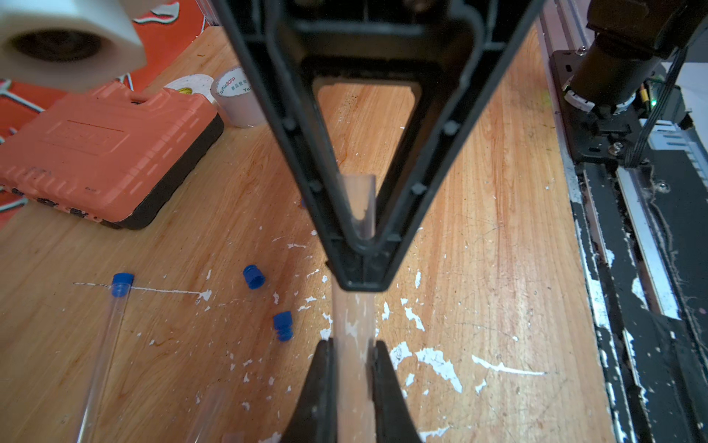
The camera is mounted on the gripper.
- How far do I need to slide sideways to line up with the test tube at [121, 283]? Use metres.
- left: 0.248 m
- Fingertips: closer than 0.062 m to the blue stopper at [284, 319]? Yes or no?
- no
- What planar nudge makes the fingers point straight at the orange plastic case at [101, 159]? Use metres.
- left: 0.309 m; up: 0.008 m
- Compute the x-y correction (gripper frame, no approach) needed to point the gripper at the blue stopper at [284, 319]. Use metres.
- left: 0.066 m; down: 0.088 m
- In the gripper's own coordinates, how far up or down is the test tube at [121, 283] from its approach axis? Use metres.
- down: 0.090 m
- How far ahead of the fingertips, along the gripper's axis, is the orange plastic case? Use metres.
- 0.232 m
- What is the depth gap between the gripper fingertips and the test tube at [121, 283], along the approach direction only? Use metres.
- 0.139 m
